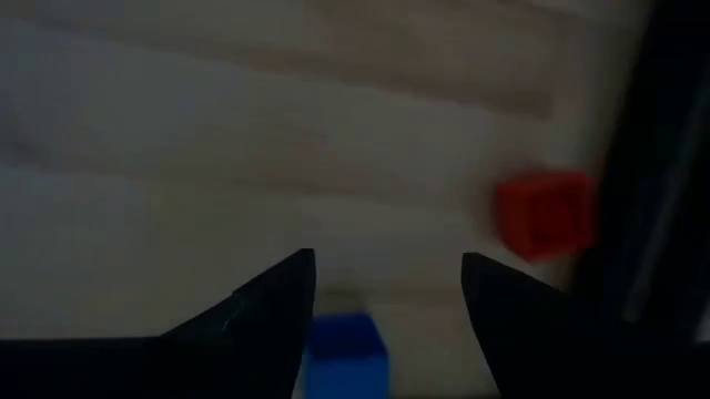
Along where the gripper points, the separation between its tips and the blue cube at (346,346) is 1.8 centimeters.
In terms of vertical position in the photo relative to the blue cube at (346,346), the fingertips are further up.
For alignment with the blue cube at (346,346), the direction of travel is left.
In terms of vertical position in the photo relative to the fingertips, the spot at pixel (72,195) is further up.
